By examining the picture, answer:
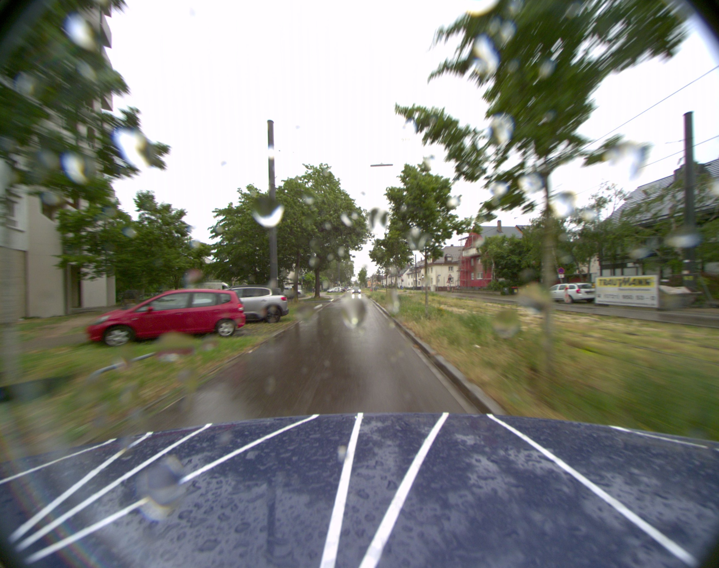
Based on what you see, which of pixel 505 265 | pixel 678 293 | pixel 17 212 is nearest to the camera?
pixel 17 212

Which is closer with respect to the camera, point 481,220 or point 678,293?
point 481,220

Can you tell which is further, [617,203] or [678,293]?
[617,203]

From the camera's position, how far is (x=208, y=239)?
969 inches

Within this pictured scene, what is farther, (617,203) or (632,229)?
(617,203)

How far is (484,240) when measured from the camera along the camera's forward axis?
40.4 metres

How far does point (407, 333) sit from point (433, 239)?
3.36 meters

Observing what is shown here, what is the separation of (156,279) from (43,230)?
461 cm

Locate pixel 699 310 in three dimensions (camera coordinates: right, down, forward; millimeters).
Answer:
(17767, 1254, 13253)

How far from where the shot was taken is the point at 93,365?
4313 mm

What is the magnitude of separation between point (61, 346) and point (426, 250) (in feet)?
36.4

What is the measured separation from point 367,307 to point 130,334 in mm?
13533

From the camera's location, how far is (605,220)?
22.4m

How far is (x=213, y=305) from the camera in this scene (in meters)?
8.88

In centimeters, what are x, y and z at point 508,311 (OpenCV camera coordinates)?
(890, 146, 1520)

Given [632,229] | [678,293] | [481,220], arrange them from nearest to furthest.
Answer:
[481,220], [678,293], [632,229]

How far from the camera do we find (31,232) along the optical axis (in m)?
11.4

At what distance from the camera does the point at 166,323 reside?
7.02 meters

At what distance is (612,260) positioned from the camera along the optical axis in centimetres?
2081

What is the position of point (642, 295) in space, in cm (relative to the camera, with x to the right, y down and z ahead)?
(1582, 49, 1420)

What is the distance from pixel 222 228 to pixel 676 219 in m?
35.2

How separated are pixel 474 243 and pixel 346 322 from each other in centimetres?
4322

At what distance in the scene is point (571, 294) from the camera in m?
19.4
